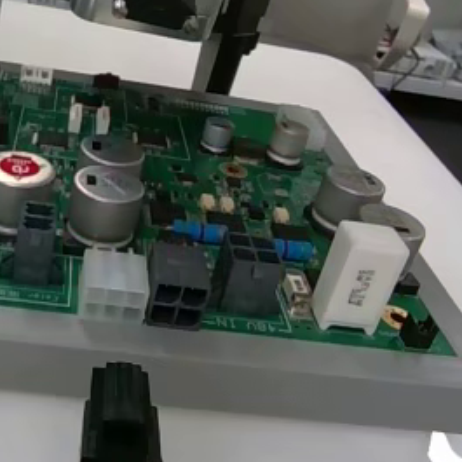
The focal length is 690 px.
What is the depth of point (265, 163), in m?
0.236
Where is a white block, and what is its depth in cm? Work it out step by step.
Pixel: (358, 276)
Endpoints: (342, 324), (378, 227)
Span in the image = √((378 - 342)² + (324 - 227)²) = 103 px
True span ≈ 2.4 cm
Depth = focal length · true span / span in the image = 690 · 2.4 / 103 = 16.1 cm
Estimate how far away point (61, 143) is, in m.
0.222
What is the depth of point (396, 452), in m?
0.168
